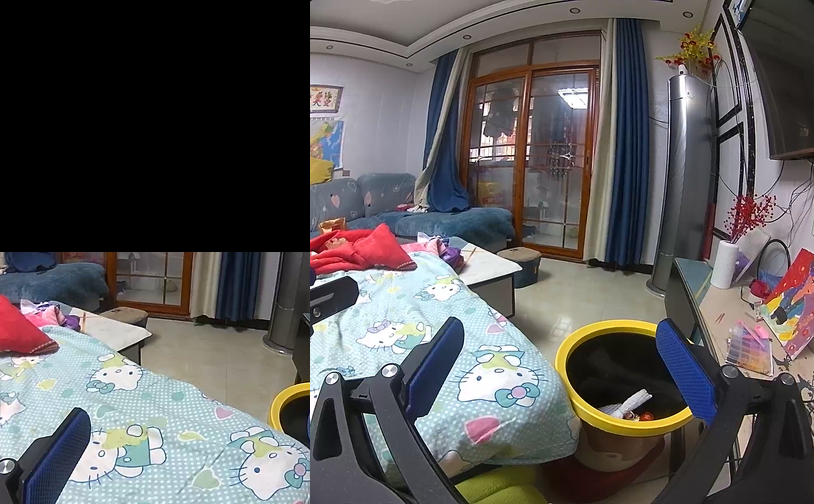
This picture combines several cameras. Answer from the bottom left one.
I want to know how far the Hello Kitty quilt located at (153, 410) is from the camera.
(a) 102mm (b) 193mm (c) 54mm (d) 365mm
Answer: (d)
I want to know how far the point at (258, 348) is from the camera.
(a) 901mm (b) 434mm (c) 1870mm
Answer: (c)
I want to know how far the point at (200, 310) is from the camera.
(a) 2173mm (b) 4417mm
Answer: (a)
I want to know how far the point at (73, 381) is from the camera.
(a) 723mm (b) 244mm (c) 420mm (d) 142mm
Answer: (c)
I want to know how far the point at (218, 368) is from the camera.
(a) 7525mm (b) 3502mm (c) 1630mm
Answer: (c)
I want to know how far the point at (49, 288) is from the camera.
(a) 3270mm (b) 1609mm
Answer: (b)
